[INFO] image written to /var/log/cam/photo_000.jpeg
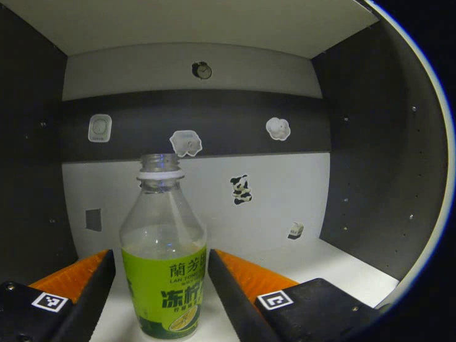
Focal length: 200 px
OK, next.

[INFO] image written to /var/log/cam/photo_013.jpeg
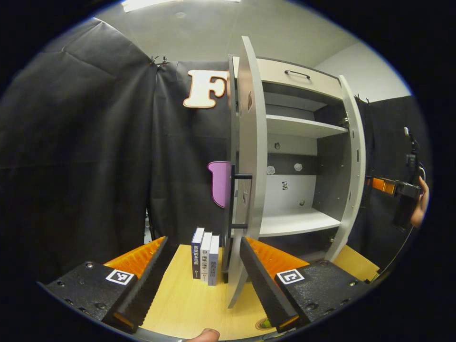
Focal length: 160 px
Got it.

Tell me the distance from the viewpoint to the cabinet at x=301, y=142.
73.1 centimetres
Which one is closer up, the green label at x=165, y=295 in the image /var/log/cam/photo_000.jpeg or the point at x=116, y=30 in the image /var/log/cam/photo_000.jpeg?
the green label at x=165, y=295 in the image /var/log/cam/photo_000.jpeg
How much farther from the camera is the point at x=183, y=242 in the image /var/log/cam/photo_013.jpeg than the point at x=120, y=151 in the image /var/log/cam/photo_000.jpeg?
59.1 centimetres
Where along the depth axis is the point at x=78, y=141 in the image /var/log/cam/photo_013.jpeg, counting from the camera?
25.4 centimetres
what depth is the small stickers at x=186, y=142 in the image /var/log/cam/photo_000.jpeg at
26.9 centimetres
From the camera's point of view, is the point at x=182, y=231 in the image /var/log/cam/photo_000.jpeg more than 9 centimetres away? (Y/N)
Y
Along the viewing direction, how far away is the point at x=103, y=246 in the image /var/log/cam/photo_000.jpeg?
23.9 centimetres
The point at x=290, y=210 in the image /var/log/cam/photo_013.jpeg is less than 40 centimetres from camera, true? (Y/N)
N
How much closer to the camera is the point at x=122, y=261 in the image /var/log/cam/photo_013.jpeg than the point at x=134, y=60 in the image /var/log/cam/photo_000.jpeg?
16.4 centimetres
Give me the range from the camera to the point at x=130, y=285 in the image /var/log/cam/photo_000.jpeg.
10.7 centimetres
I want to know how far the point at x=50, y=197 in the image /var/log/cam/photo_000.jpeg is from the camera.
18.1 centimetres
